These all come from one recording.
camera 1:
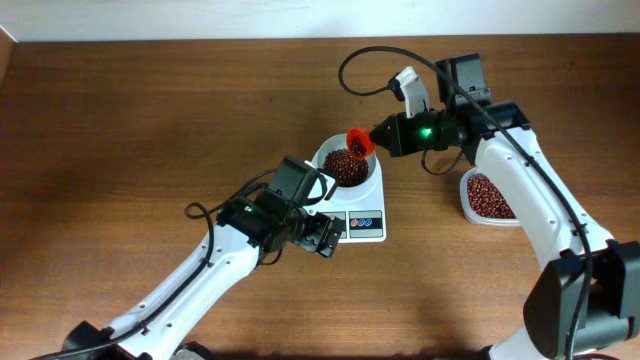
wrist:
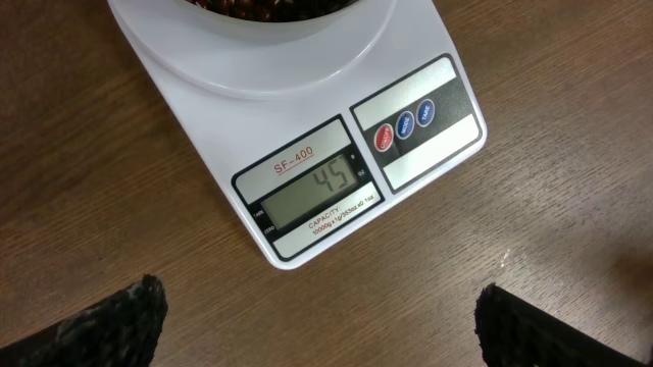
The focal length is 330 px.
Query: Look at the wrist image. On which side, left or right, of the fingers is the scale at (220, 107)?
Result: Left
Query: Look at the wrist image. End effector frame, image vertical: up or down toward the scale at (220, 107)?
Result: Up
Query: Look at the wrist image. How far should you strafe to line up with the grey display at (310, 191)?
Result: Left 0.8 cm
